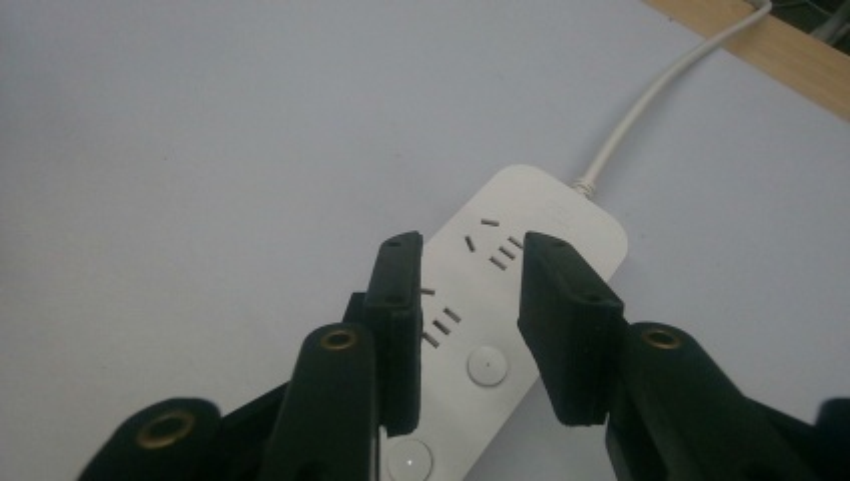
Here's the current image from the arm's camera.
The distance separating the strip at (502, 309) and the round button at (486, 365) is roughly 0.9 in.
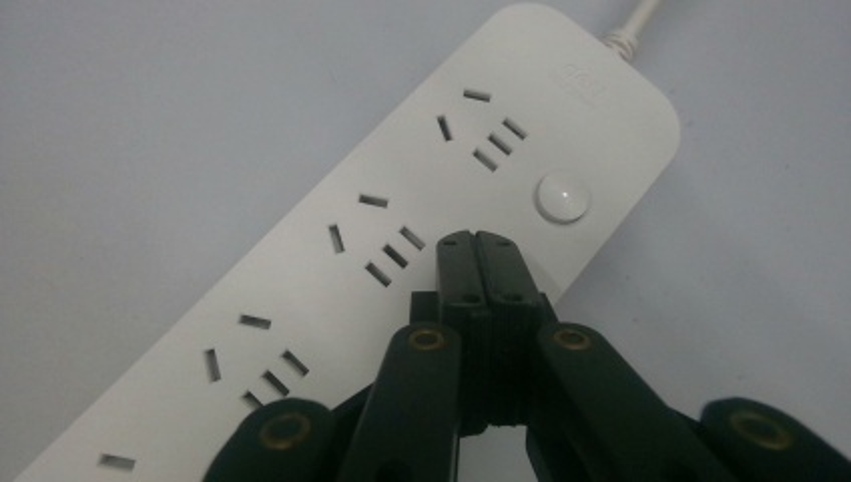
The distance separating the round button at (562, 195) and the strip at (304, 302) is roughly 2.9 in.
